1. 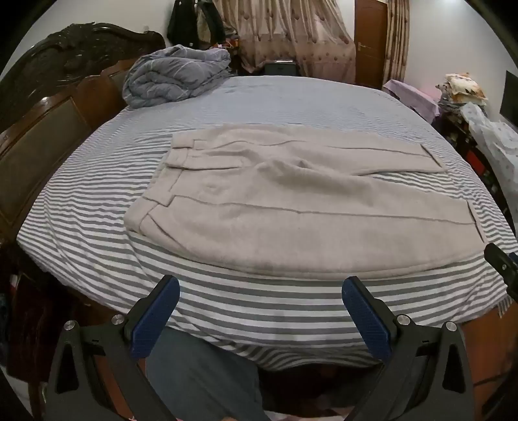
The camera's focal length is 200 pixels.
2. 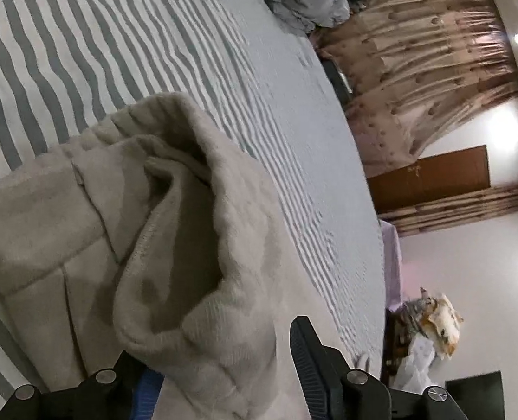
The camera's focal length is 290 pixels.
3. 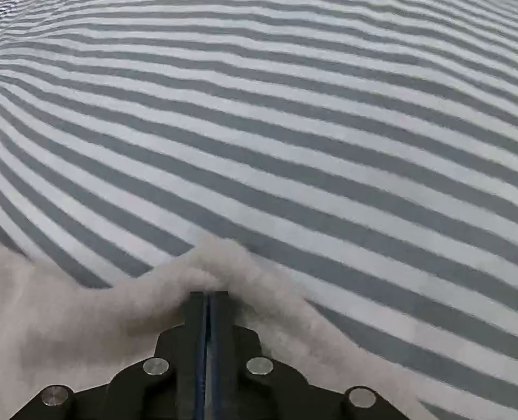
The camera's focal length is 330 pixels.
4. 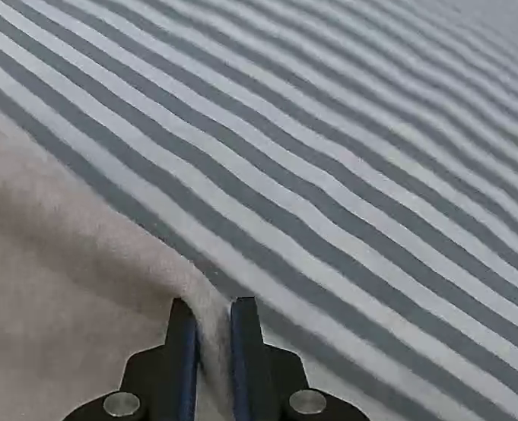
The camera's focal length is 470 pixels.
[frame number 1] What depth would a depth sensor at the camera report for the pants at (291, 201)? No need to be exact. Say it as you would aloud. thirteen inches
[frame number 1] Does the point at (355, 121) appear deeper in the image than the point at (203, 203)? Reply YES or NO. YES
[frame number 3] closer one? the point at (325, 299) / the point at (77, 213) the point at (325, 299)
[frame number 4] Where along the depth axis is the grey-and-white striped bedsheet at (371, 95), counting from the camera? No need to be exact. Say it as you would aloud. nine inches
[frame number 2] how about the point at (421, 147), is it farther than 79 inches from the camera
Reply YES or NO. YES
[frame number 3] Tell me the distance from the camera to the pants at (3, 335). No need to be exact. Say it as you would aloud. four inches
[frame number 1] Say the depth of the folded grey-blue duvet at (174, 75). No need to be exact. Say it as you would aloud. thirty inches
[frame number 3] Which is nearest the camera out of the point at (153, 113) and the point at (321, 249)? the point at (321, 249)
